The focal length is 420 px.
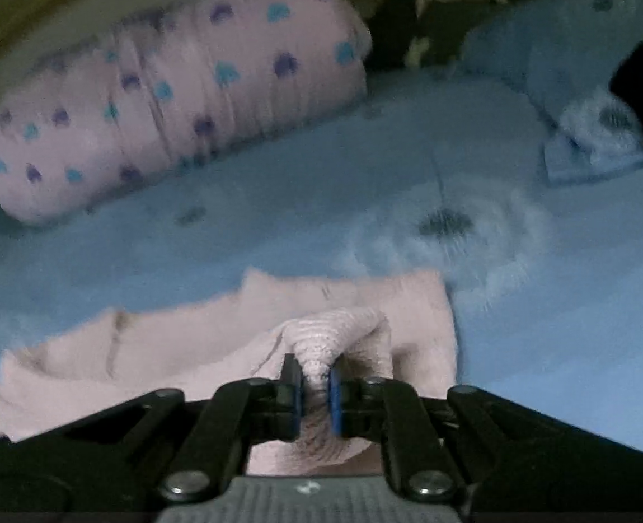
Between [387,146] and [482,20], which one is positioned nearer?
[387,146]

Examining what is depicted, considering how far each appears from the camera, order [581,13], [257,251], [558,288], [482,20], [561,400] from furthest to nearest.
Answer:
[482,20] → [581,13] → [257,251] → [558,288] → [561,400]

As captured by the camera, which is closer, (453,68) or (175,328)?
(175,328)

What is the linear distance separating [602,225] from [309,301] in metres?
0.234

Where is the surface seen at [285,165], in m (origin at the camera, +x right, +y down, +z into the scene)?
(-0.053, -0.144, 0.615)

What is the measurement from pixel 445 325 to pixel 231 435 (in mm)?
177

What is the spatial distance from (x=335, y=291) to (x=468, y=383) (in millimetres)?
123

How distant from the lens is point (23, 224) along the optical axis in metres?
1.011

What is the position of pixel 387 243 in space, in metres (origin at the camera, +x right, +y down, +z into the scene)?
(0.055, -0.015, 0.343)

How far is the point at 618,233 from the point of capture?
254 mm

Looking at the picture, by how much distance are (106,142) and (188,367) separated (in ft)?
1.954

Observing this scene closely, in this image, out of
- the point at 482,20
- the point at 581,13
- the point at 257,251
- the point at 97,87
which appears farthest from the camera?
the point at 482,20

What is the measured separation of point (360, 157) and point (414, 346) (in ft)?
1.205

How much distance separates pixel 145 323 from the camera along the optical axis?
0.357 meters

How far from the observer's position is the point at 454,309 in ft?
0.853

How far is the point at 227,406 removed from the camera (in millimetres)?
84

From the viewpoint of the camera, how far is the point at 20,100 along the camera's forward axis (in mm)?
697

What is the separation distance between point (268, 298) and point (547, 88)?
465mm

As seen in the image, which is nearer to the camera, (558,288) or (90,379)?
(558,288)

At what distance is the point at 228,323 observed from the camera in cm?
31.5

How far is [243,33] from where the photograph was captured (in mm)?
623

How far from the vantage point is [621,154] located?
309 millimetres

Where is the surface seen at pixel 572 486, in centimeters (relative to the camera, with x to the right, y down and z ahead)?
(3.9, 3.4, 4.8)
